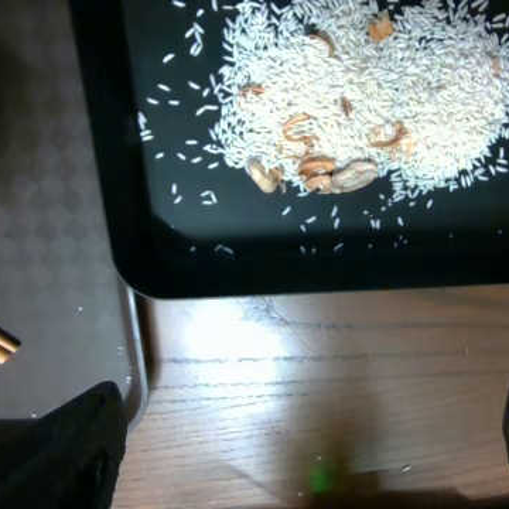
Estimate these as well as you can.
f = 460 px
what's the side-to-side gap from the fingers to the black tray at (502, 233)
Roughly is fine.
Right: 12 centimetres
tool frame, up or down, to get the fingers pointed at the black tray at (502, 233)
Down
